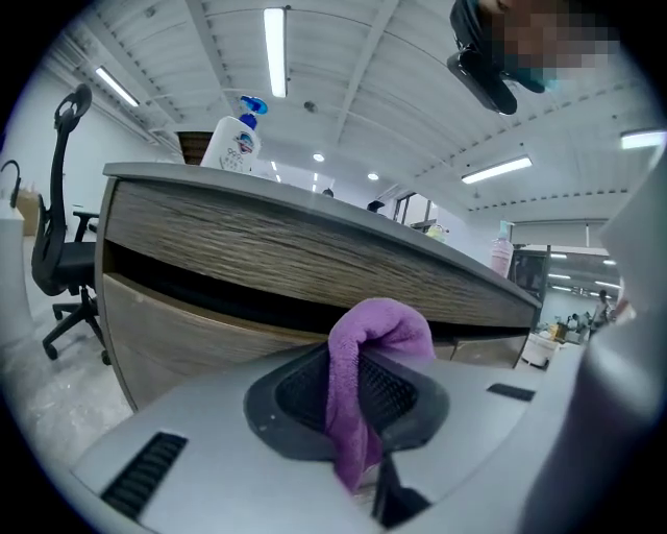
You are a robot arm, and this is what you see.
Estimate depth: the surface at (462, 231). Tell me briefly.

Looking through the camera, the surface at (462, 231) is about 3.536 m away.

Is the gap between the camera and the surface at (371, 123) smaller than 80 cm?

Nope.

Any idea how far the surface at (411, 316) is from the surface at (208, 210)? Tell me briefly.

The surface at (208, 210) lies at a distance from the surface at (411, 316) of about 0.141 m.

